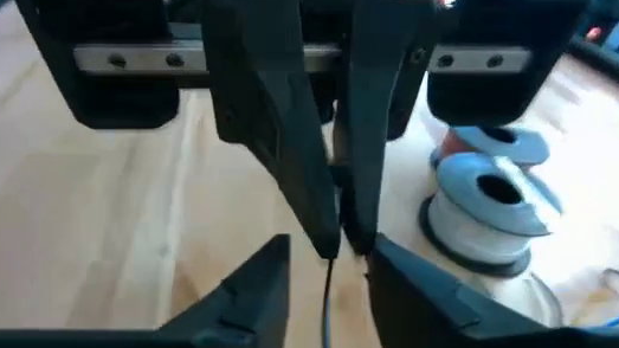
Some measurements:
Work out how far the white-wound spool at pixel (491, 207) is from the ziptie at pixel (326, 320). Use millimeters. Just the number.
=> 100
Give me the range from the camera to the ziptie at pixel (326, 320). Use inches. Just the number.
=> 6.4
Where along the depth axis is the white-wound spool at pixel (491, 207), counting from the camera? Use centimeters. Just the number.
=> 19.3
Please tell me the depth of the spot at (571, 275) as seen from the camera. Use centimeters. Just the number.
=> 20.1
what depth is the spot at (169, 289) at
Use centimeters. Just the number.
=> 16.3
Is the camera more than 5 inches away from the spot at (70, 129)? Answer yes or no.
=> yes
